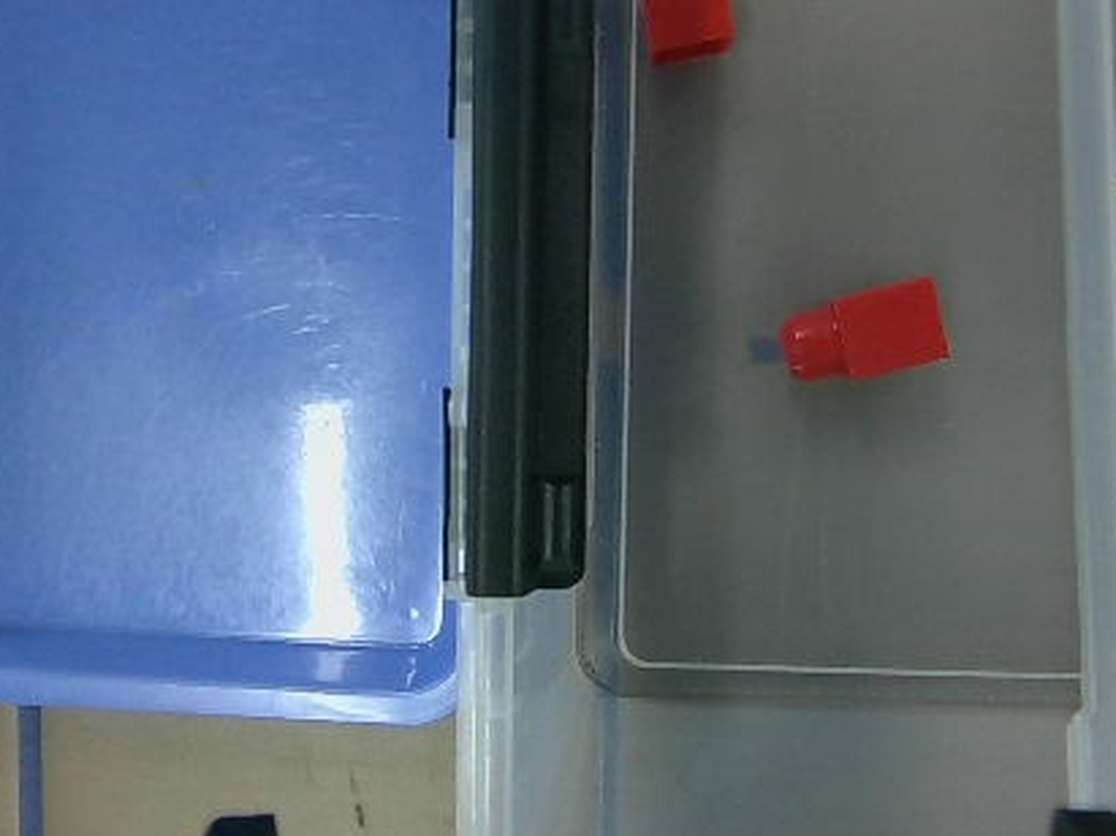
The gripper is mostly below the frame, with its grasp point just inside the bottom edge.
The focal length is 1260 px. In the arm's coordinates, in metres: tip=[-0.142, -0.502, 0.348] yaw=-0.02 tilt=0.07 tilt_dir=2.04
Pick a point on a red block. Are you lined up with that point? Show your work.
Red block: pixel (883, 329)
Spot straight below the gripper: (633, 475)
Offset right in the picture ≈ 0.093 m
Offset up in the picture ≈ 0.059 m
Picture right, in the arm's axes = (cos(yaw), sin(yaw)) = (cos(-0.02), sin(-0.02)) = (1.000, -0.020)
Picture up, in the arm's axes = (-sin(yaw), cos(yaw)) = (0.020, 1.000)
Move = offset right × picture right + offset up × picture up = 0.093 × (1.000, -0.020) + 0.059 × (0.020, 1.000) = (0.094, 0.057) m
New position = tip + move = (-0.142, -0.502) + (0.094, 0.057) = (-0.048, -0.445) m
Distance to move = √(0.094² + 0.057²) = 0.110 m
Lined up (within 0.02 m)? 0.110 ≥ 0.02, so no
